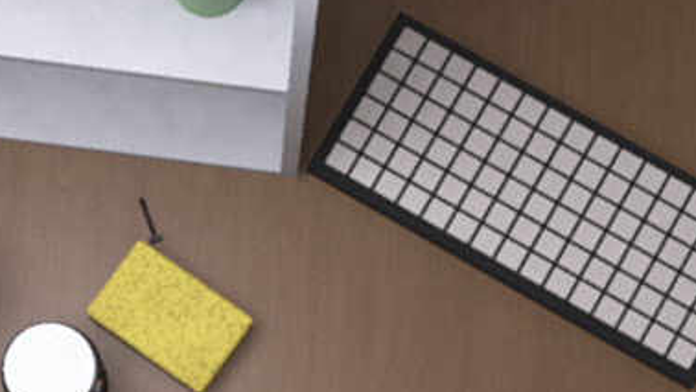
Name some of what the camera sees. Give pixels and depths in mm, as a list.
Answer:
- sponge [170,319]: 1473 mm
- keyboard [544,199]: 1513 mm

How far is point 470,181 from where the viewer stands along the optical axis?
4.964ft

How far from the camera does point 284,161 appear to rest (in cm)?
147.8

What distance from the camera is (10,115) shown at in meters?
1.513

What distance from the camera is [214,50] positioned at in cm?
130.8
